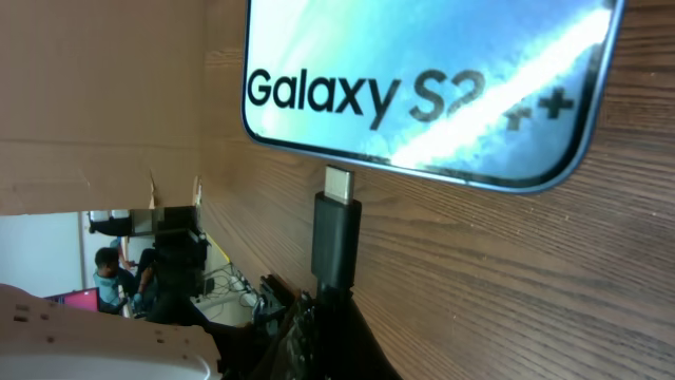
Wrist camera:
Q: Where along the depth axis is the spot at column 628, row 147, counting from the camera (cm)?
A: 19.7 centimetres
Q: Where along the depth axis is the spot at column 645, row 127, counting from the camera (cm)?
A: 19.1 centimetres
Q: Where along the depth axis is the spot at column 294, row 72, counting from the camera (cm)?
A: 7.7 centimetres
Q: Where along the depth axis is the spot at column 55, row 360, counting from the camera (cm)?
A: 23.4 centimetres
